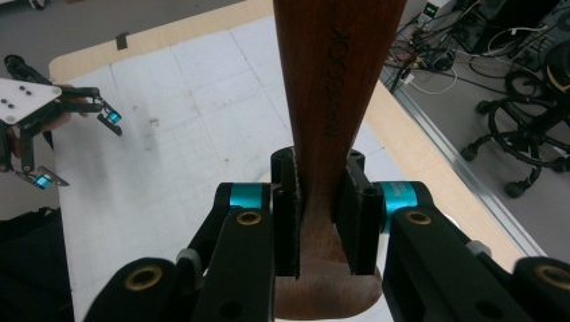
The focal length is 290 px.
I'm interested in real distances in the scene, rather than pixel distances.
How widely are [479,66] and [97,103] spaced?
164.8 centimetres

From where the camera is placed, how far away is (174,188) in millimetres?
457

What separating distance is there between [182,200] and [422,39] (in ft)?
4.89

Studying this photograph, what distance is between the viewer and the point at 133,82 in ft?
1.82

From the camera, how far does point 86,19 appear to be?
1559 millimetres

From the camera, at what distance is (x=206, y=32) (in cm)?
63.7

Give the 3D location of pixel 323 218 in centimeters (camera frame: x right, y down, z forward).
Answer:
(1.3, 2.0, 10.0)

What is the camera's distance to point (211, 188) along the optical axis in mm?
457

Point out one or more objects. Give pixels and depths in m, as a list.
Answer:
- wooden handle (336, 74): 0.062 m

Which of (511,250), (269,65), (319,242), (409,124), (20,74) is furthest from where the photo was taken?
(269,65)

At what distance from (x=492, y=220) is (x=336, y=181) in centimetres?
48.8

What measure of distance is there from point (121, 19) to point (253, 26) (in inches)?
52.04

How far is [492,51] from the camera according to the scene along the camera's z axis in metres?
1.42

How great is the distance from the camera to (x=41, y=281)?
48.0cm

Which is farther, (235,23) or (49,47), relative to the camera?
(49,47)

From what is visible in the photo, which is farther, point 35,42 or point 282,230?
point 35,42

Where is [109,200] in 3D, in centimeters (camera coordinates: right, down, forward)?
(-27.0, 6.2, 44.8)

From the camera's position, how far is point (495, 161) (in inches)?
47.58
